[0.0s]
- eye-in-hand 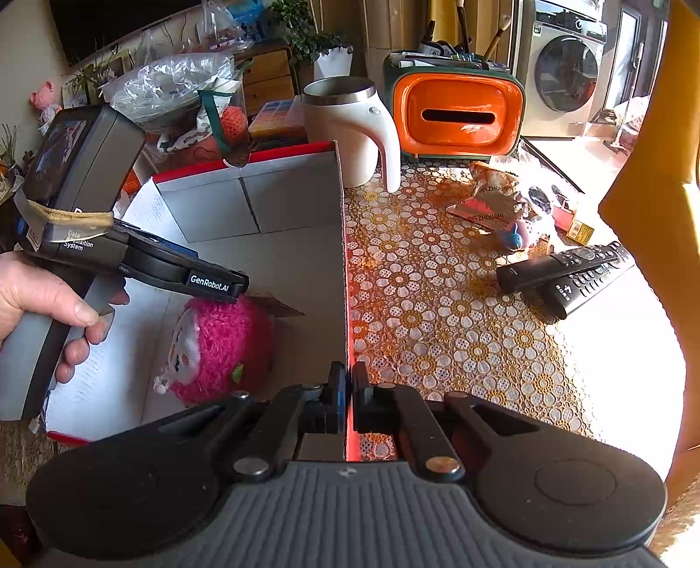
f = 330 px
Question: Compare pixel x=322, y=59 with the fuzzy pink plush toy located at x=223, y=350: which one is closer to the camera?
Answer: fuzzy pink plush toy located at x=223, y=350

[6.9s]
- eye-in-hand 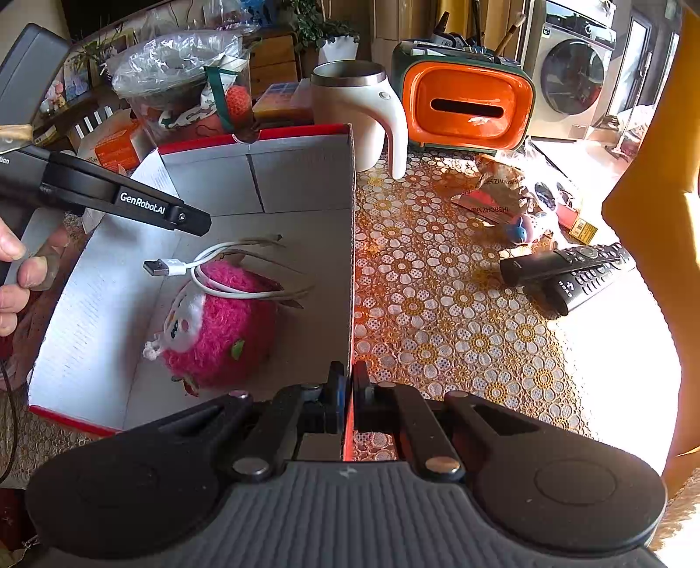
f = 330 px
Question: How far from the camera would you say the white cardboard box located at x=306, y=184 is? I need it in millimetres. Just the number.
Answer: 322

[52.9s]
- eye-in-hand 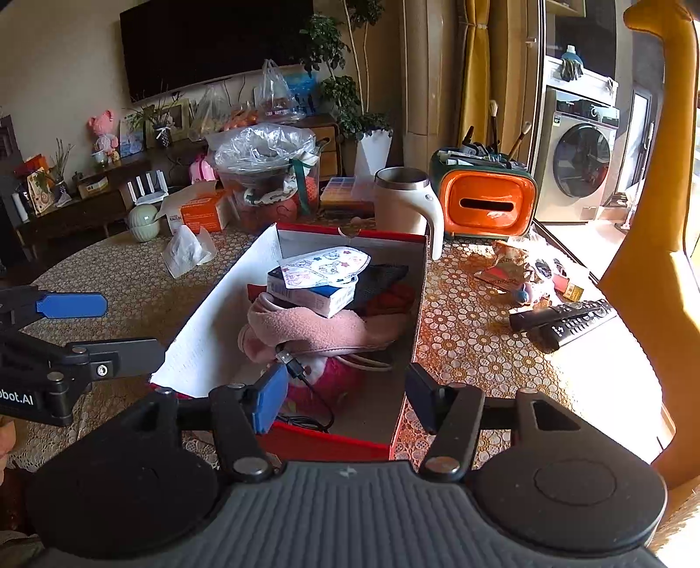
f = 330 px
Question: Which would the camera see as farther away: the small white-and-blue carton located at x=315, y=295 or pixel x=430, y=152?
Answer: pixel x=430, y=152

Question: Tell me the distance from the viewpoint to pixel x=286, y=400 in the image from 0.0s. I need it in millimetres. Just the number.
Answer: 86

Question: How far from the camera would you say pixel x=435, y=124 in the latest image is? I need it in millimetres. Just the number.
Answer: 1525

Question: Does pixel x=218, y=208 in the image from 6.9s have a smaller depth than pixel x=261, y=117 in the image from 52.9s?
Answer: Yep

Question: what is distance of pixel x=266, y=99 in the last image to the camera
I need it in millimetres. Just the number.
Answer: 1531

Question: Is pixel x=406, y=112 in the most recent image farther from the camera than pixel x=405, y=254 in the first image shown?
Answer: Yep

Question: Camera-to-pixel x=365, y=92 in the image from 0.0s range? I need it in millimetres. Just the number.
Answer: 308

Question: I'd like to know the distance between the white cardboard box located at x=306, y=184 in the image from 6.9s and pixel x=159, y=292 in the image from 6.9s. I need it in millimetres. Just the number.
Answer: 187

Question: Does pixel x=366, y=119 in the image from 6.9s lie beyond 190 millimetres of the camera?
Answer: Yep

